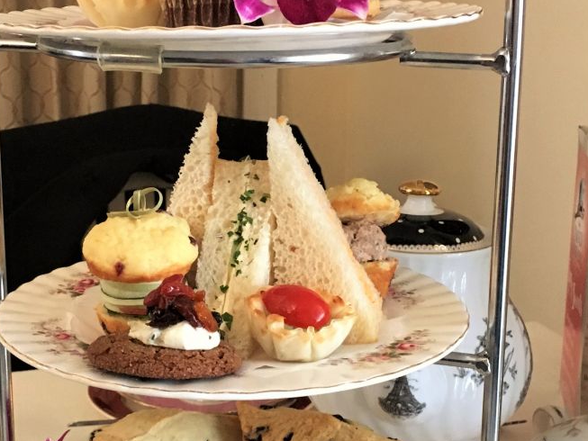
[request] How far away from the viewer does the spot at pixel x=583, y=436 sit?
[reply] 0.807 m from the camera.
[request] Tell me the distance between the camera and the white bread finger sandwich at x=312, y=236.
[reply] I'd estimate 0.714 m.
[request] How far from the camera would you say the top tier plate at x=226, y=37 is?
[reply] I'd say 0.612 m.
[request] How far does the spot at pixel x=436, y=422 lie from the point of view of this shot?
[reply] Looks like 0.878 m.
